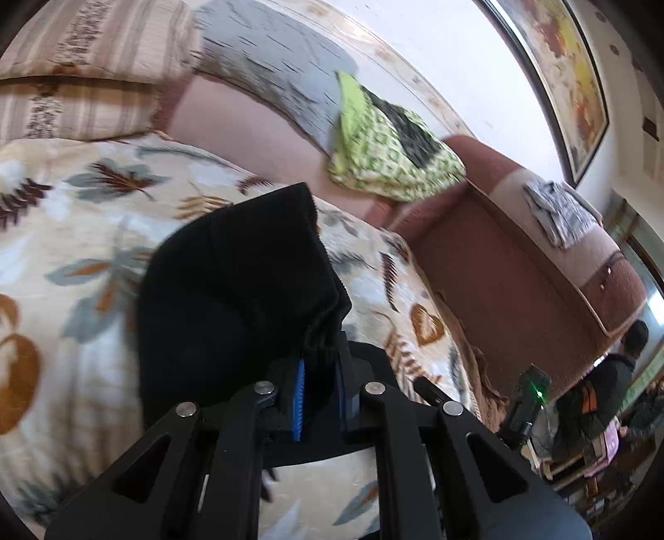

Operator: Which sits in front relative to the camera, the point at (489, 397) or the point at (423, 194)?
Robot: point at (489, 397)
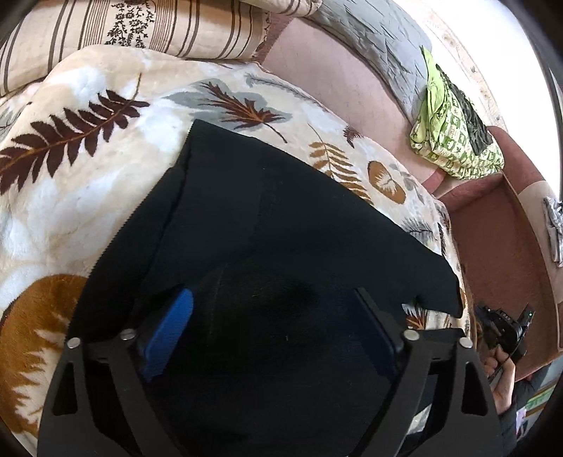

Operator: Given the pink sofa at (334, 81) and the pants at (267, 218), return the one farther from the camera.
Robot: pink sofa
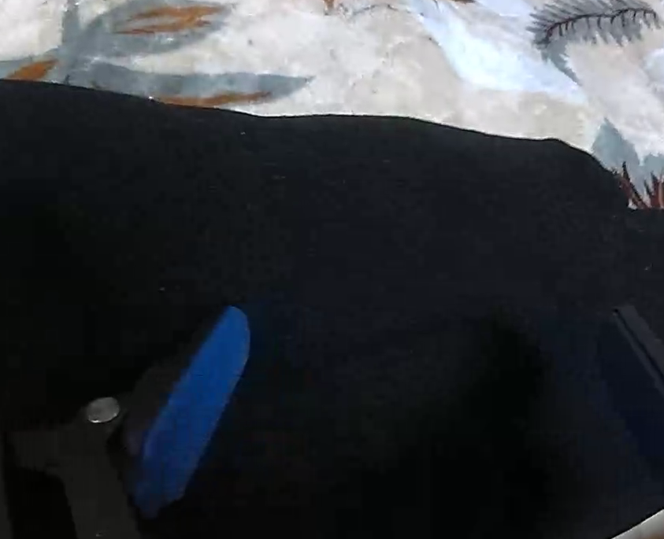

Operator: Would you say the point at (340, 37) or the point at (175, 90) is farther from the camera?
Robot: point at (340, 37)
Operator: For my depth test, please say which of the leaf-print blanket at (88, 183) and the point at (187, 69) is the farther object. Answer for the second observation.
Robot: point at (187, 69)
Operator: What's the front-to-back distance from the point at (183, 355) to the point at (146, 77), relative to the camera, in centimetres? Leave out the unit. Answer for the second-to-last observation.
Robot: 7.2
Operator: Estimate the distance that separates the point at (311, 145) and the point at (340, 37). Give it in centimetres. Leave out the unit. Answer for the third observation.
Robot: 7.6
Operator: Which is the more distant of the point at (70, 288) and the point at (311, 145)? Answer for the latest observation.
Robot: point at (311, 145)
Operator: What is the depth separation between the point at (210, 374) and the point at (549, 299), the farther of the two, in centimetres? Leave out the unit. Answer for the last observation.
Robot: 4.7
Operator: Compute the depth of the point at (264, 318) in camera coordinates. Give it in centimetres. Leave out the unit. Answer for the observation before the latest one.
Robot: 12.5
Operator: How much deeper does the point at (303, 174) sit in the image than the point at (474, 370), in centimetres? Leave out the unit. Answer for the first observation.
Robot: 19.2
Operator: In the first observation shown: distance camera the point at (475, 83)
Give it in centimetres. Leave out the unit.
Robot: 76.1
